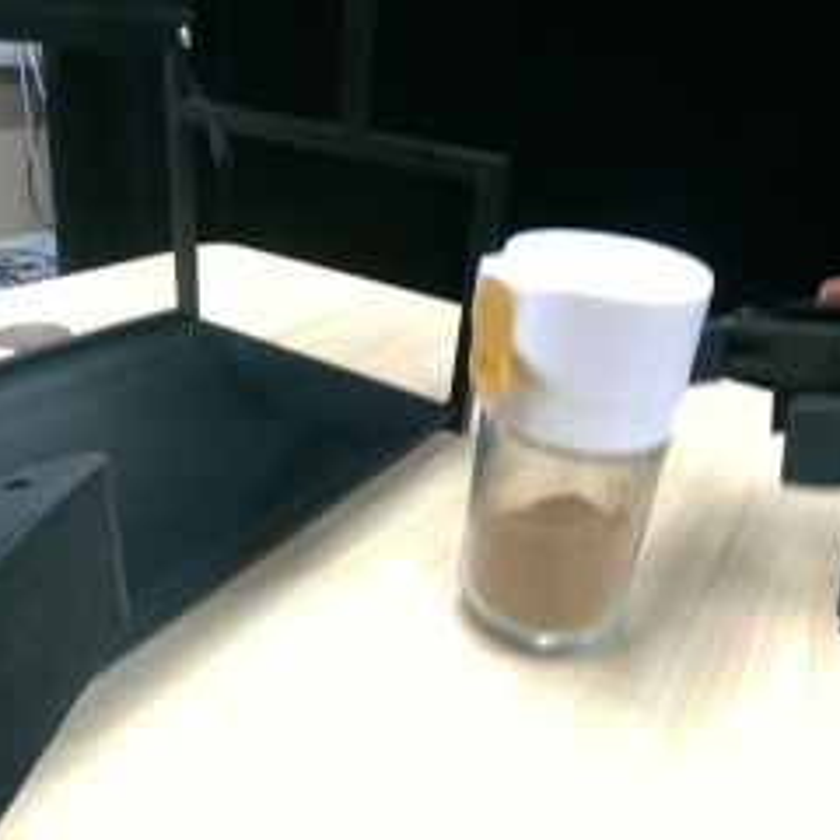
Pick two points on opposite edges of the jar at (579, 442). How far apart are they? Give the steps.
Physical span ≈ 5.3 cm
Opposite edges: (478, 418), (662, 463)
Span in the image = √((662 − 478)² + (463 − 418)²) = 189 px
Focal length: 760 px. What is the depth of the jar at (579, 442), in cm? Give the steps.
Depth = focal length × physical span / span in the image = 760 × 5.3 / 189 = 21.3 cm
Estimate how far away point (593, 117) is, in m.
1.032
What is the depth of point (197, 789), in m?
0.193
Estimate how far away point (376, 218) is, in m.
1.164
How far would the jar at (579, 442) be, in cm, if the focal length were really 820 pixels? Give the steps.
Depth = focal length × physical span / span in the image = 820 × 5.3 / 189 = 23.0 cm
